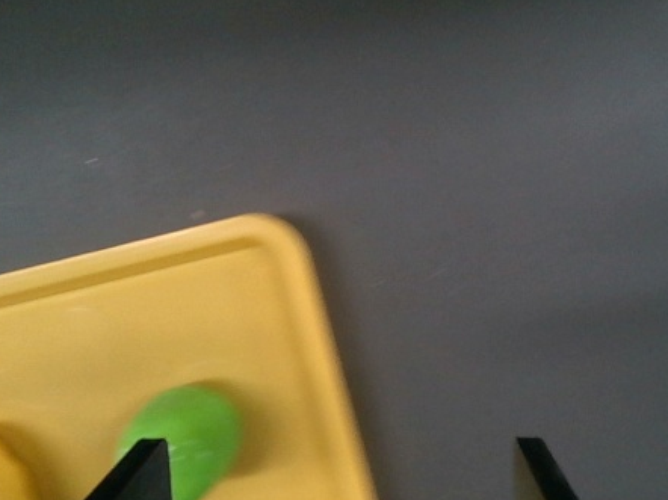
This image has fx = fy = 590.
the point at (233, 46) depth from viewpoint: 15 inches
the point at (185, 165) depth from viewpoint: 16 inches
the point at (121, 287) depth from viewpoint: 16 inches
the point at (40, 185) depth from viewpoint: 16 inches
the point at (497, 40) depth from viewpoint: 15 inches
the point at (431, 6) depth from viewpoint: 15 inches
